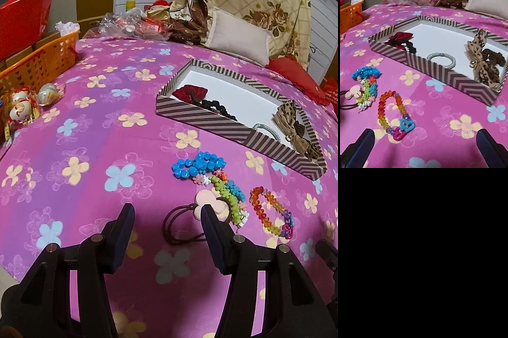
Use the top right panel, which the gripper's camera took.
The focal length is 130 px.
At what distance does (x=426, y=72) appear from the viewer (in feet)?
0.787

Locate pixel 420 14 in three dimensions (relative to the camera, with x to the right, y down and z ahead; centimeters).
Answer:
(-1.5, -34.1, 56.4)

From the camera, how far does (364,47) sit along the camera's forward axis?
0.353 metres

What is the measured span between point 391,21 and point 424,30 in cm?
20.4

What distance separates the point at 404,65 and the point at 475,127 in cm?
18.5

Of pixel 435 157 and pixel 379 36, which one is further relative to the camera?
pixel 379 36

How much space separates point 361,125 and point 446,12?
0.646m

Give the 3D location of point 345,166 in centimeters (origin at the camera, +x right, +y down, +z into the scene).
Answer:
(-4.8, 4.8, 5.4)

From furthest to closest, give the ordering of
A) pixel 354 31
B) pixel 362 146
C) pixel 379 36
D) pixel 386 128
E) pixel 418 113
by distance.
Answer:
pixel 354 31
pixel 379 36
pixel 418 113
pixel 386 128
pixel 362 146

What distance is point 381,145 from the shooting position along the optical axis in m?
0.152

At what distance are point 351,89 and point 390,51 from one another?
11.6 cm

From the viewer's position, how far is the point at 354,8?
48.8 cm

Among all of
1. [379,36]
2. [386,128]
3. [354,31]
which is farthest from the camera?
[354,31]

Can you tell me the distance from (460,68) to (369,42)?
0.786 feet

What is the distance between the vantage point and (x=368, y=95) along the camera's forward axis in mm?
208

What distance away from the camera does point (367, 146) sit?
0.087 meters

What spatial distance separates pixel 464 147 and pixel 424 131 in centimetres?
5.9

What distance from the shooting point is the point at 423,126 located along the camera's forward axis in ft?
0.563

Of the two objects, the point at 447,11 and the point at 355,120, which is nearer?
the point at 355,120

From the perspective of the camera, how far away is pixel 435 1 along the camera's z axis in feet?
2.710

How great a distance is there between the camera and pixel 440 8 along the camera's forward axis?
0.681 meters

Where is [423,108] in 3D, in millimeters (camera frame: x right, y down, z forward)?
(0, 38, 192)

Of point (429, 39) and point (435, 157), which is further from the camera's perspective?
point (429, 39)
